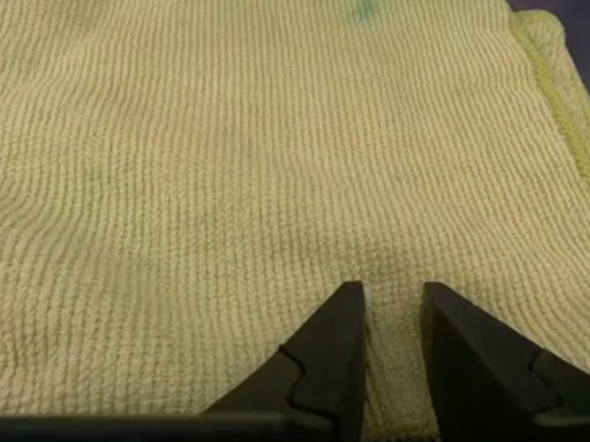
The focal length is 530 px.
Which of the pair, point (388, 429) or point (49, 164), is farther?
point (49, 164)

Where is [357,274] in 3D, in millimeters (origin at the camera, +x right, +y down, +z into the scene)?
(14, 12, 113)

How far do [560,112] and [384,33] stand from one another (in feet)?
0.187

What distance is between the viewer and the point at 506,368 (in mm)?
66

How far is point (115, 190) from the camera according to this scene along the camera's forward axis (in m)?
0.128

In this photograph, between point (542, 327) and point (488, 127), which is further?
point (488, 127)

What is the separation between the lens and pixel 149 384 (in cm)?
9.9

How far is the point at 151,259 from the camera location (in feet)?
0.387

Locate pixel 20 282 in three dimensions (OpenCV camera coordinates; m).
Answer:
(-0.054, 0.012, 0.109)

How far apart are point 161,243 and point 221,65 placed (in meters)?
0.059

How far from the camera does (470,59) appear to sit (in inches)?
5.91

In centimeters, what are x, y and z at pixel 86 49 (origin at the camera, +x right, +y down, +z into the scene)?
(-5.7, -4.8, 15.1)

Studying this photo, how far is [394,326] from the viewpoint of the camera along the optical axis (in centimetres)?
10.7

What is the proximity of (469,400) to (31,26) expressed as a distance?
15.0 centimetres

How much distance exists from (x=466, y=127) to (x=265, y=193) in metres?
0.057

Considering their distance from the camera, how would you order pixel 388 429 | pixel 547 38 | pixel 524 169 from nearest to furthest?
1. pixel 388 429
2. pixel 524 169
3. pixel 547 38

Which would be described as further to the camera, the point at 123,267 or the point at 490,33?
the point at 490,33

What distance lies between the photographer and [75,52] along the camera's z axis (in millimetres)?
151

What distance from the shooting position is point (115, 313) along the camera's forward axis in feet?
0.351

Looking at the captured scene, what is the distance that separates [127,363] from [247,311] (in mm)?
25

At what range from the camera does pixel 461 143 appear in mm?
134

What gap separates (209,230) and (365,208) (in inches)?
1.41

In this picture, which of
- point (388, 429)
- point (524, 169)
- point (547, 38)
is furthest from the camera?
point (547, 38)
